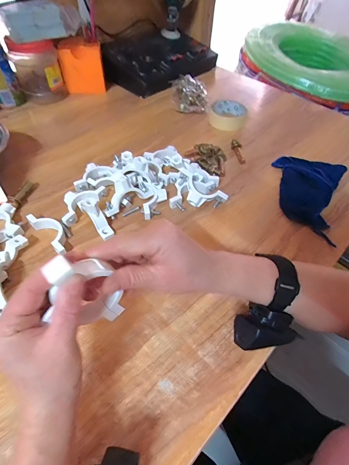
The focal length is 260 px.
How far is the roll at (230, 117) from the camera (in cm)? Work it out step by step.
Opposite edges: (208, 115), (247, 115)
Real size ≈ 9.1 cm
Size in pixels = 247 − 208 = 39 px
Depth = focal length × real size ÷ size in pixels = 260 × 9.1 ÷ 39 = 60.7 cm
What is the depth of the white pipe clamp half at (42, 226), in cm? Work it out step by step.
Opposite edges: (28, 214), (65, 253)
Real size ≈ 7.7 cm
Size in pixels = √((65 − 28)² + (253 − 214)²) = 54 px
Depth = focal length × real size ÷ size in pixels = 260 × 7.7 ÷ 54 = 37.1 cm
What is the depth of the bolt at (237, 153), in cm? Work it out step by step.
Opposite edges: (234, 139), (240, 164)
Real size ≈ 5.2 cm
Size in pixels = √((240 − 234)² + (164 − 139)²) = 26 px
Depth = focal length × real size ÷ size in pixels = 260 × 5.2 ÷ 26 = 52.0 cm
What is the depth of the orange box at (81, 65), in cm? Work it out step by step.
Opposite edges: (80, 37), (80, 94)
Real size ≈ 14.6 cm
Size in pixels = 94 − 37 = 57 px
Depth = focal length × real size ÷ size in pixels = 260 × 14.6 ÷ 57 = 66.6 cm
